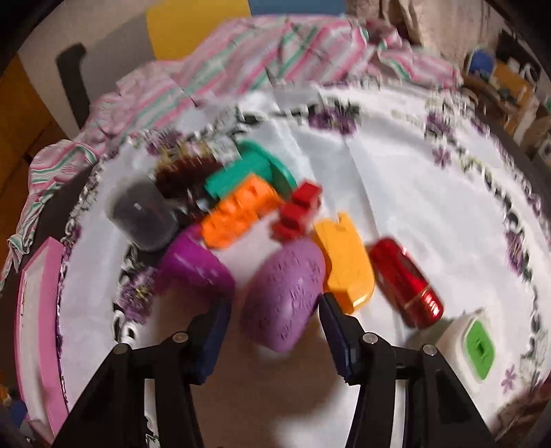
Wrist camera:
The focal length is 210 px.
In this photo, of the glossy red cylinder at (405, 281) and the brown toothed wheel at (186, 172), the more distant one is the brown toothed wheel.
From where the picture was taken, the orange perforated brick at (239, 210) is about 5.6 inches away.
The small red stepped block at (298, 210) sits 5.6 inches from the camera.
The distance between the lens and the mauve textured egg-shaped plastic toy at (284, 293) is 4.0 inches.
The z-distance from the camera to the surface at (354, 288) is 4.5 inches.
